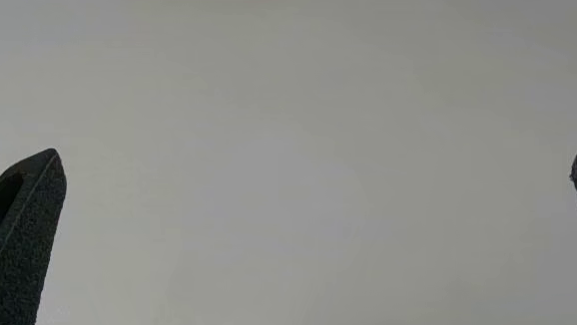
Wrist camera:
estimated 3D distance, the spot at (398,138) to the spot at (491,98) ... 3 inches
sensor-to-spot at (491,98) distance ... 15 inches
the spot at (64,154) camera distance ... 12 inches
